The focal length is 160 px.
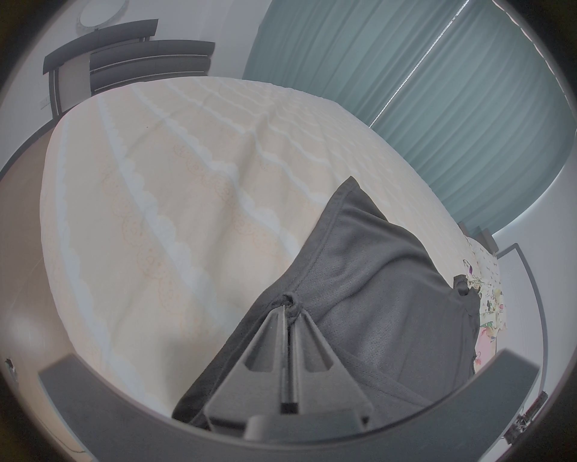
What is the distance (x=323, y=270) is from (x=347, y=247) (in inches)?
1.62

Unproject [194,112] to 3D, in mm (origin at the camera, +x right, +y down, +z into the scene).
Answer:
(-145, -187, 187)

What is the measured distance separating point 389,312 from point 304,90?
1.834 meters

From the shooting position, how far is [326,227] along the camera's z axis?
0.148 metres

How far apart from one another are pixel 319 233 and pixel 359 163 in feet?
0.898

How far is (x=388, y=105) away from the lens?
934 millimetres

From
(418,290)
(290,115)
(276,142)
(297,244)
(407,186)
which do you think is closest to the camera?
(297,244)

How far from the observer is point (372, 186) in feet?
0.929

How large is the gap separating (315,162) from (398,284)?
8.05 inches

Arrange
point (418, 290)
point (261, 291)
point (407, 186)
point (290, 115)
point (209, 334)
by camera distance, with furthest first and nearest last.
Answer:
point (407, 186)
point (290, 115)
point (418, 290)
point (261, 291)
point (209, 334)

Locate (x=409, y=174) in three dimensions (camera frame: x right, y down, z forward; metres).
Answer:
(0.618, -0.288, 0.636)

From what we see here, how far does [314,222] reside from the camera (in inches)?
6.23

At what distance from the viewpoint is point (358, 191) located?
19.6 centimetres

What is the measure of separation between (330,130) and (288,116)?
13.6cm

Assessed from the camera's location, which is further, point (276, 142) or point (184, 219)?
point (276, 142)

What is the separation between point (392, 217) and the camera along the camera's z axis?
0.257 m

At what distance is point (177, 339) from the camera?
67mm

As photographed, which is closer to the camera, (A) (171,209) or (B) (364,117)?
(A) (171,209)

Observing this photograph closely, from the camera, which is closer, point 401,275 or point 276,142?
point 401,275

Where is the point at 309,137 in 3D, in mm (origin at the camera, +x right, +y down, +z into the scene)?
(45, -183, 278)

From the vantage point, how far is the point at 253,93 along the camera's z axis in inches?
13.32

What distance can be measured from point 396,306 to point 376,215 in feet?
0.384

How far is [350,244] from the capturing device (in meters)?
0.149
